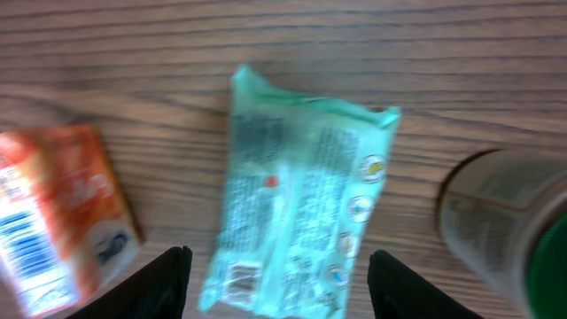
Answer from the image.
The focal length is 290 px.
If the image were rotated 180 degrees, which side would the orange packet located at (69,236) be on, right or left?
Right
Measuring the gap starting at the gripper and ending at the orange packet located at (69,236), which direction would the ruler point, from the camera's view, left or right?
Left
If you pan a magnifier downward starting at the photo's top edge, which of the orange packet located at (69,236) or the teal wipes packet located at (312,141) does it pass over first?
The teal wipes packet
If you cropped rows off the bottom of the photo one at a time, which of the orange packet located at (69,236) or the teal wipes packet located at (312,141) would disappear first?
The orange packet
